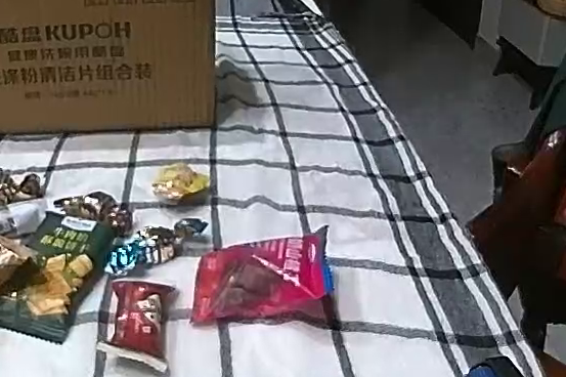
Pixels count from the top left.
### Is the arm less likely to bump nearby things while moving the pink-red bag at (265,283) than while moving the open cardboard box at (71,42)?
yes

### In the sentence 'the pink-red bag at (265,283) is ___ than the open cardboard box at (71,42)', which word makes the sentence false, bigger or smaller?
bigger

